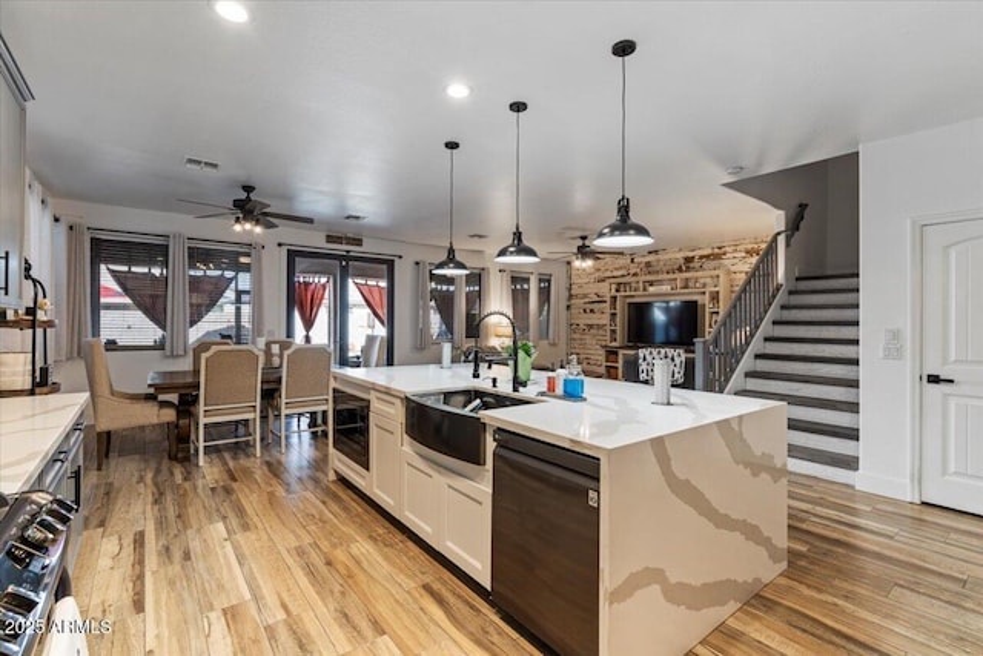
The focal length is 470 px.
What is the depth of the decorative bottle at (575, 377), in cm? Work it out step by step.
Endpoints: (573, 353), (573, 400)
Physical size ~ 25.4 cm
Apparent size = 400 - 353 = 47 px
Depth = focal length * physical size / apparent size = 470 * 25.4 / 47 = 254.0 cm
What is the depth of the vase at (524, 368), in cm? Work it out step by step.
Endpoints: (526, 346), (524, 386)
Physical size ~ 25.7 cm
Apparent size = sqrt((526 - 524)**2 + (386 - 346)**2) = 40 px
Depth = focal length * physical size / apparent size = 470 * 25.7 / 40 = 302.0 cm
